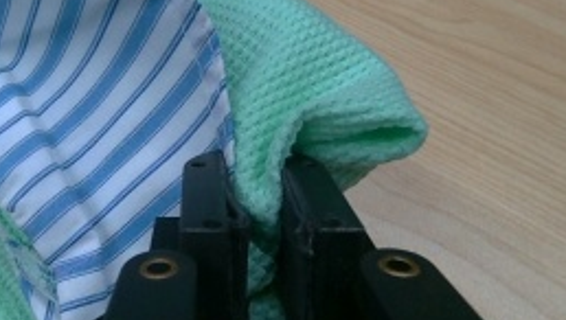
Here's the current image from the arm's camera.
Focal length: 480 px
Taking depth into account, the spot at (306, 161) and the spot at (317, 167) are 0.003 m apart.
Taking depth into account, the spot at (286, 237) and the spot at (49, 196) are 0.049 m apart.
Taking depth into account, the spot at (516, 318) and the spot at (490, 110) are 0.085 m apart.
